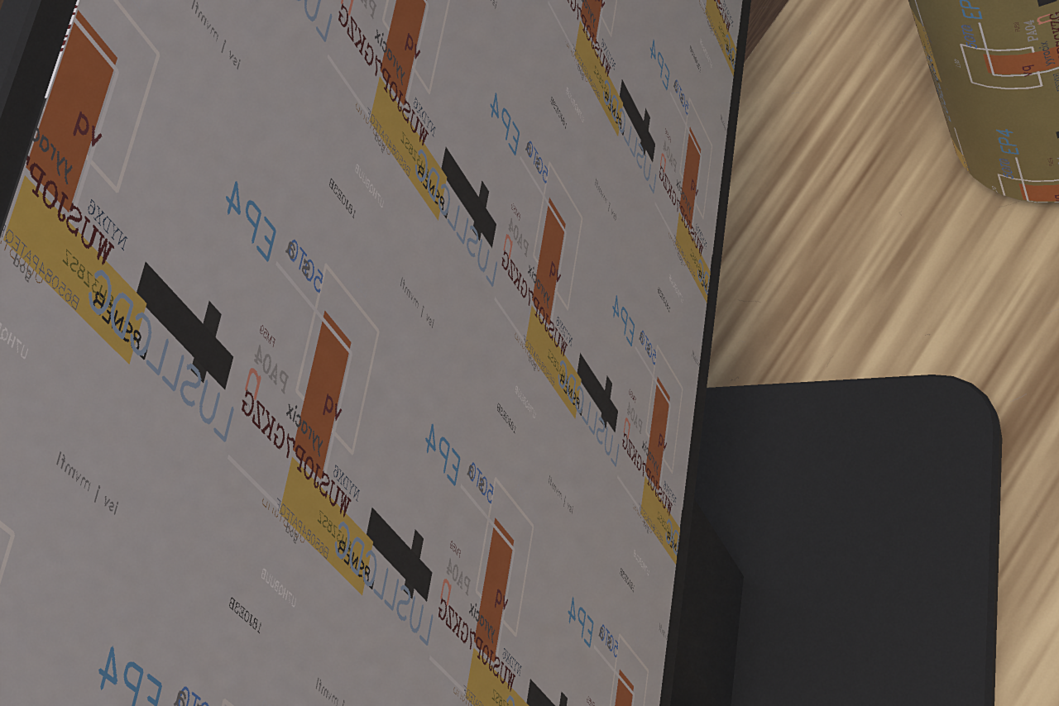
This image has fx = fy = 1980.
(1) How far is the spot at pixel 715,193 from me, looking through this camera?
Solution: Around 68.6 cm
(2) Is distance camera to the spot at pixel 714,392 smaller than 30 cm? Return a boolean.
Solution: False
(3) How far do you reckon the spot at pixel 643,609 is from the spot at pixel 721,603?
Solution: Around 11.4 cm
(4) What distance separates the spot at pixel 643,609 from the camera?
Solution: Around 58.9 cm
